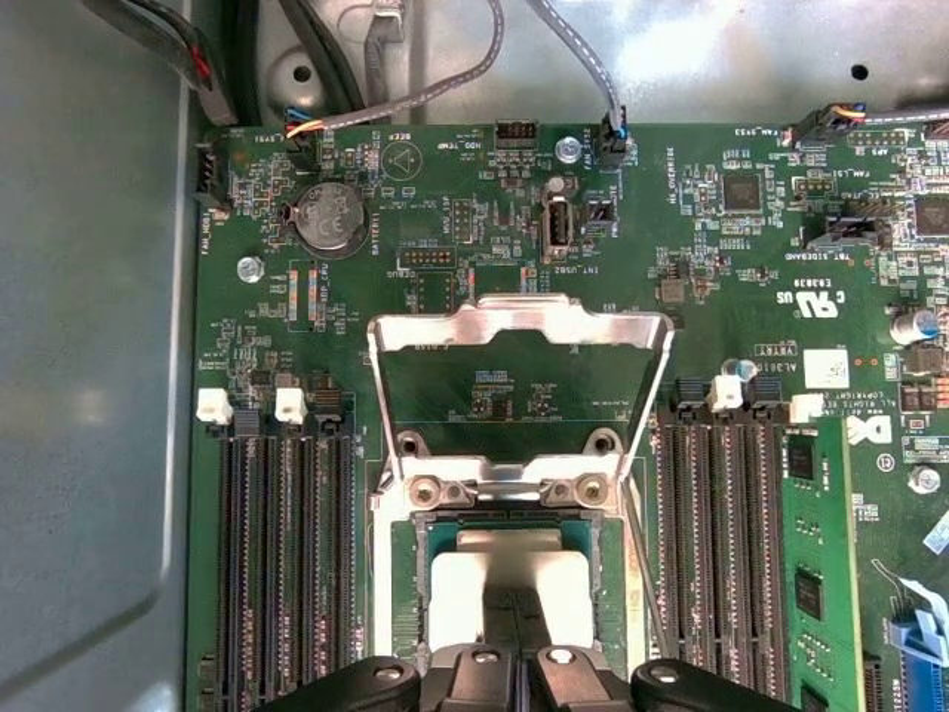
**Question:** Width of the white sticker at (825, 364) please. [cm]
**Answer:** approximately 1.3 centimetres

**Question:** camera to the green board at (716, 203) distance pls
[cm]
**Answer:** approximately 17.5 centimetres

**Question:** How long would a straight line from the green board at (716, 203) to the green motherboard at (782, 255) be in cm?
**Answer:** approximately 2.5 centimetres

